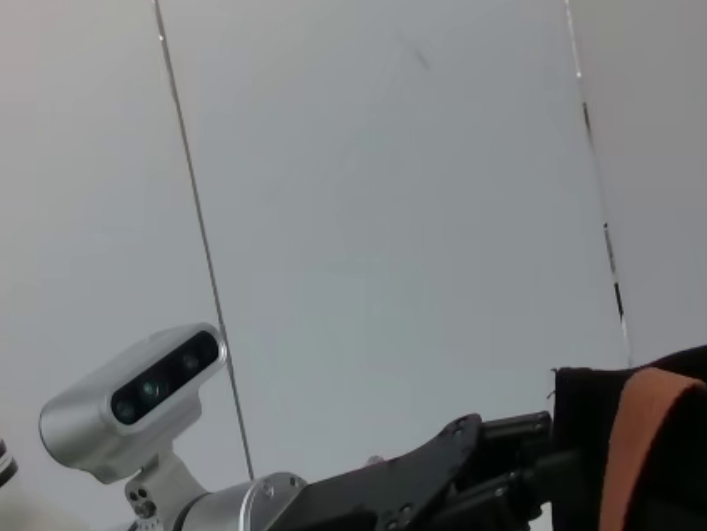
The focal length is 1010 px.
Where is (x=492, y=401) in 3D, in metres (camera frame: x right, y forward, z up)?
(0.136, 0.980, -0.133)

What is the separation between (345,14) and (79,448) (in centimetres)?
59.0

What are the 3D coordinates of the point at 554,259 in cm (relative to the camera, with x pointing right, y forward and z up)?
(20.0, 100.1, 0.6)

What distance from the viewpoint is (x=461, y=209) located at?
0.975m

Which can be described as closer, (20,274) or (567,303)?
(20,274)

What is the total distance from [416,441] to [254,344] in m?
0.182

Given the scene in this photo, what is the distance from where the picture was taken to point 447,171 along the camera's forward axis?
972mm

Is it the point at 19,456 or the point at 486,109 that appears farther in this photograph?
the point at 486,109

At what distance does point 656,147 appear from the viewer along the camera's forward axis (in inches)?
36.32

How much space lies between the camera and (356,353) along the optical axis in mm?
945

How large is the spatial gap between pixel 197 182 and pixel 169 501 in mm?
464

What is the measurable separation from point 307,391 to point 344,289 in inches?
3.96

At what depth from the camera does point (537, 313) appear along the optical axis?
0.996m

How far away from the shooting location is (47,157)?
874mm

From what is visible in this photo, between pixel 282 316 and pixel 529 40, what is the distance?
36.4cm

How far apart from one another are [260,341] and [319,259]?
93mm

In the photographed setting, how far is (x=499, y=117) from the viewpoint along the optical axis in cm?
98.7

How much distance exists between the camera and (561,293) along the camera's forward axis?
100.3cm

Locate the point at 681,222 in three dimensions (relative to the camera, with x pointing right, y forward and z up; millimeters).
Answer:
(296, 912, 38)

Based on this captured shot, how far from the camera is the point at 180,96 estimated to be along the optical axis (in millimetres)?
905
